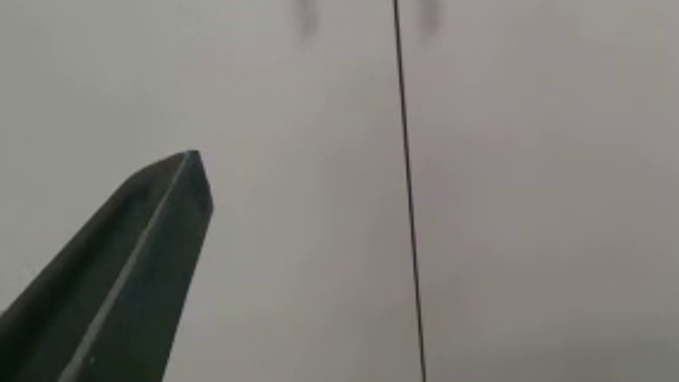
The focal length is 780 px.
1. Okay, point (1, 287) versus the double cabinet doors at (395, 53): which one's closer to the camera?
the double cabinet doors at (395, 53)
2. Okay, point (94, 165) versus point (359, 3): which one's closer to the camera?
point (359, 3)
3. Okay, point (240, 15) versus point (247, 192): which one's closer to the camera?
point (240, 15)
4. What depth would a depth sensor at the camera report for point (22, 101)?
56.8cm
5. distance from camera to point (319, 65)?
53.3cm
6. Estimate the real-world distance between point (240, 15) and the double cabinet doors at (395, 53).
10.3cm
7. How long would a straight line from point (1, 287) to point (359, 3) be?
39.6cm
